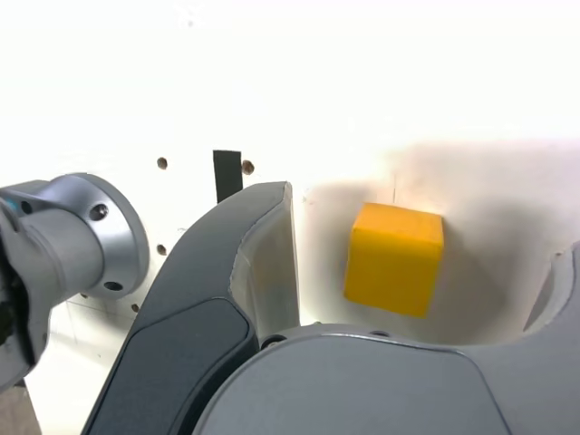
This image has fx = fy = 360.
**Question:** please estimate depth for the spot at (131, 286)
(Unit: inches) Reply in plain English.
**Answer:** The spot at (131, 286) appears at a camera distance of 10.8 in.

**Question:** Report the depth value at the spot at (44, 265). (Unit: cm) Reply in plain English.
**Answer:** The distance between the lens and the spot at (44, 265) is 21.7 cm.

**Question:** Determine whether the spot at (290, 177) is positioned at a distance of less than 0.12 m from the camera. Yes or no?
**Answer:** No

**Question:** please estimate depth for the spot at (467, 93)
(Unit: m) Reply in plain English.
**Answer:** The camera sees the spot at (467, 93) at a depth of 0.165 m.

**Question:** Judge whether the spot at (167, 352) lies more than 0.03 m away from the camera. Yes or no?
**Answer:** Yes

